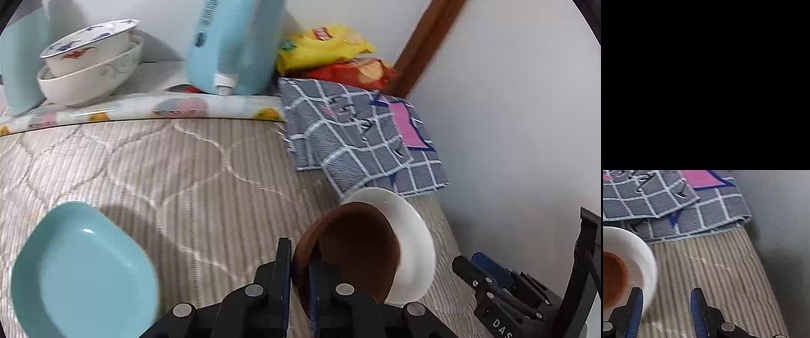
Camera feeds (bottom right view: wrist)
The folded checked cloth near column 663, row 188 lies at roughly 268 mm from the camera.
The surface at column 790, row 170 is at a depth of 302 mm.
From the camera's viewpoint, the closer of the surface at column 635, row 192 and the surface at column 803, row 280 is the surface at column 635, row 192.
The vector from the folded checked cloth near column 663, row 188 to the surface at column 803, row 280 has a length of 313 mm.
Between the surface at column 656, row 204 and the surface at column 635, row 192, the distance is 42 mm.
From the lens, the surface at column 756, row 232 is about 464 mm away.
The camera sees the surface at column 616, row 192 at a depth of 233 mm.
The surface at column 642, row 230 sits 244 mm from the camera.
